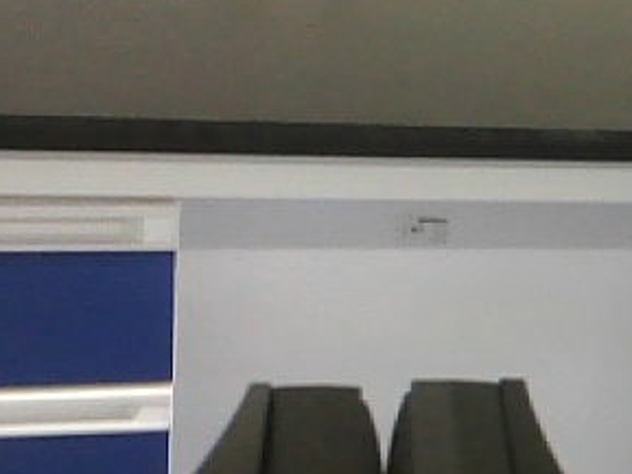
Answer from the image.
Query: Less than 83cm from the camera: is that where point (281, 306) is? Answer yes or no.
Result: No.
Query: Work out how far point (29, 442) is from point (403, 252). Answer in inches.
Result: 19.4in.
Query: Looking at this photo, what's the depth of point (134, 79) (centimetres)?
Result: 72.1cm.
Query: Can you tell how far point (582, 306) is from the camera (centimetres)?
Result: 122.7cm.
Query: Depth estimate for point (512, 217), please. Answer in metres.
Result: 1.161m.
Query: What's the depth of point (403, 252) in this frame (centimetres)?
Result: 116.0cm.
